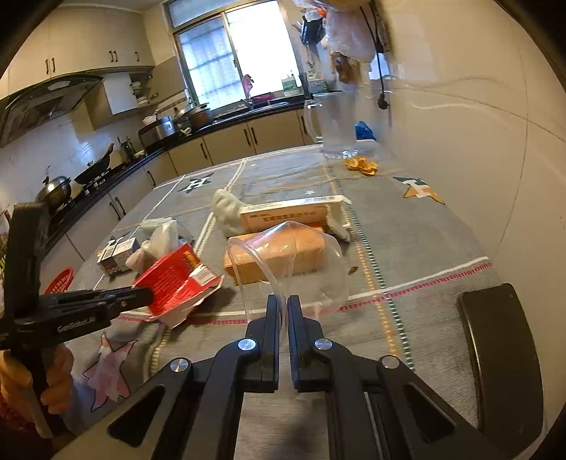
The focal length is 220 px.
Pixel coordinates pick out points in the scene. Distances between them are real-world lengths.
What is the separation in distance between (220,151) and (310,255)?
1.635 meters

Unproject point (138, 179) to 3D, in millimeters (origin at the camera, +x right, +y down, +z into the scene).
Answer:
(-962, -444, 1216)

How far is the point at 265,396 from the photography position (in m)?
0.123

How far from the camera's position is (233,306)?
0.647 ft

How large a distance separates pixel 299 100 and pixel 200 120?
913 millimetres

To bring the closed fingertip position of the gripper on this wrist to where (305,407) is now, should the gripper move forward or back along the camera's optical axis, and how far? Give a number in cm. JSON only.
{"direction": "back", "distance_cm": 1.8}

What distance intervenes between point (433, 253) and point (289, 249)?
15.9cm

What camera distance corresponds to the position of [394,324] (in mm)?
142

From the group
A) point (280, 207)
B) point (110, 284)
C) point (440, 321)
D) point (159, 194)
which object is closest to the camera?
point (440, 321)

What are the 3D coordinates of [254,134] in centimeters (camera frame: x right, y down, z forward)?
(-17.9, -80.6, 143.9)

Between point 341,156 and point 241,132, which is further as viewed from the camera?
point 241,132

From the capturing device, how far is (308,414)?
0.350ft

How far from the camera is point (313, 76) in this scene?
143.2 centimetres

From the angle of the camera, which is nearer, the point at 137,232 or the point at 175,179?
the point at 137,232

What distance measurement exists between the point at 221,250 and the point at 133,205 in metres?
1.273

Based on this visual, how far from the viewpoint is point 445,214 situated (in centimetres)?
22.0

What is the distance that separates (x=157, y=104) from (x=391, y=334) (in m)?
2.574

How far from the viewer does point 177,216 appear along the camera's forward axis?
394 mm

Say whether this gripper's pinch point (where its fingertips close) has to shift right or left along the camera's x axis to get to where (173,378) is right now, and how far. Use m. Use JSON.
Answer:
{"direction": "left", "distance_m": 0.036}

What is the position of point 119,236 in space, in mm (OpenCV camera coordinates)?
(-369, -19, 404)

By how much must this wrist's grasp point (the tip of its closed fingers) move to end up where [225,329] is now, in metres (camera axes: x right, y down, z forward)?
(-0.049, 0.039, 0.049)

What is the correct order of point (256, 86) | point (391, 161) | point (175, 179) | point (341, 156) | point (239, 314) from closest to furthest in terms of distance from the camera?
point (239, 314) < point (391, 161) < point (341, 156) < point (175, 179) < point (256, 86)

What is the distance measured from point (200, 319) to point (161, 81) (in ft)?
8.064

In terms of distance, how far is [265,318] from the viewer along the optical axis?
9.6 cm

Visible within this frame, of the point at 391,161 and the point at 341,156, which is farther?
the point at 341,156

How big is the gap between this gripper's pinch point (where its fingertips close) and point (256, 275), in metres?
0.078

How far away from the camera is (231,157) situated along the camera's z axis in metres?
1.564
